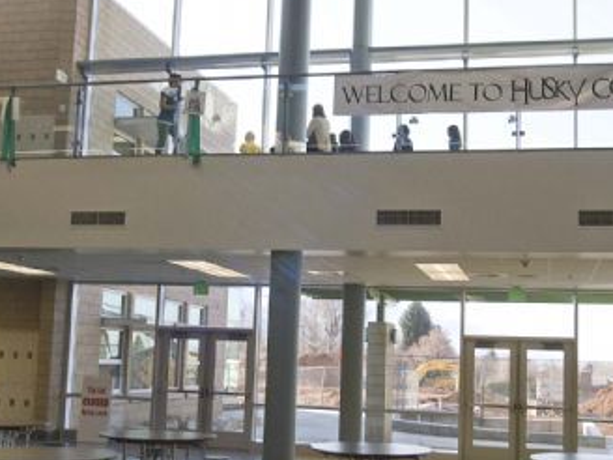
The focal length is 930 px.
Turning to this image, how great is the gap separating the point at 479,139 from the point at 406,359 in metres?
7.40

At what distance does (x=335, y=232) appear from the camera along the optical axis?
11018mm

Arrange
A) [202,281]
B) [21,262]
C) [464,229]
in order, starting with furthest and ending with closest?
1. [202,281]
2. [21,262]
3. [464,229]

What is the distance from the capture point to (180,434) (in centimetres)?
1153

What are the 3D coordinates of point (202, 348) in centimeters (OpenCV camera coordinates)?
(-199, 227, 1775)

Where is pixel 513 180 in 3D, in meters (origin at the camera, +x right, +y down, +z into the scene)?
(2.37, -0.57, 10.65)

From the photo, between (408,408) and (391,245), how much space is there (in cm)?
714

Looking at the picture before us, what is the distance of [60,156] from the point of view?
12.1 m

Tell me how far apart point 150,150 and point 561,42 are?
818 cm

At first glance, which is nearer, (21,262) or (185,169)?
(185,169)

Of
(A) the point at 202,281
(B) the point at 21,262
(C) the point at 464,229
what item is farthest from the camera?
(A) the point at 202,281

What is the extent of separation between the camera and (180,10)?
1801 centimetres

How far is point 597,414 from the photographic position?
54.3ft

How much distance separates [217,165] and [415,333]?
24.1 feet

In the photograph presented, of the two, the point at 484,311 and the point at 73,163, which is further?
the point at 484,311

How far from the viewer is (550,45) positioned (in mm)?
16320

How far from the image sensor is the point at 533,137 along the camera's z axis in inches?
421

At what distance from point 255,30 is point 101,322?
20.6ft

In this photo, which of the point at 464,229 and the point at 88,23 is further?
the point at 88,23

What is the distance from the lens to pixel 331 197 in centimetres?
1109

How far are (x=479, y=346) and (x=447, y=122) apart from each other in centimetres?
711

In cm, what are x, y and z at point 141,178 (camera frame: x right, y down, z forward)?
(-209, -65, 1169)

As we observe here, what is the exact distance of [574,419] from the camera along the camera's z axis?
53.8 feet
